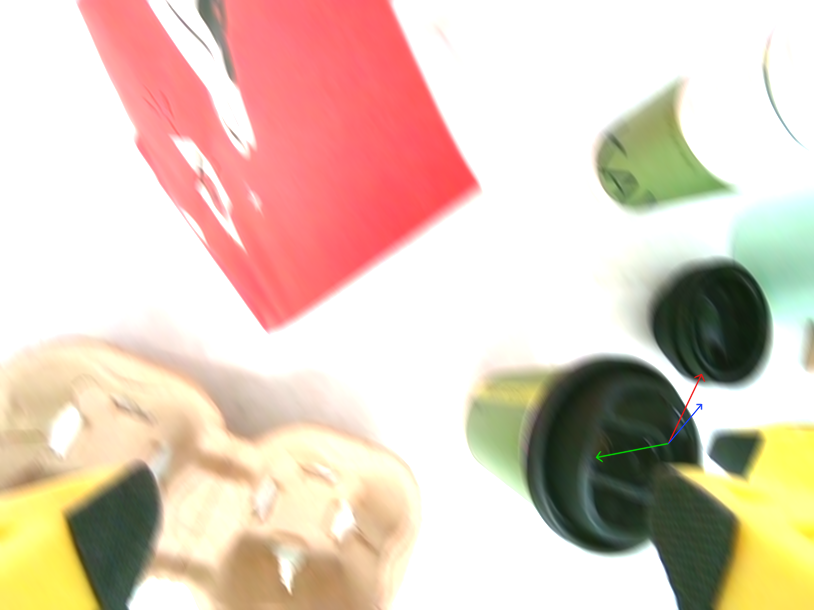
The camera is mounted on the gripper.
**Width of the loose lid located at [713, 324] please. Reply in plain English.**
Best guess: 0.088 meters.

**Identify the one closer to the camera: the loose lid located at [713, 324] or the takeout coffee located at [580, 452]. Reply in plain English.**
I'd say the takeout coffee.

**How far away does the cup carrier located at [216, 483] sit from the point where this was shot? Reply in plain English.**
It's 0.229 meters away.

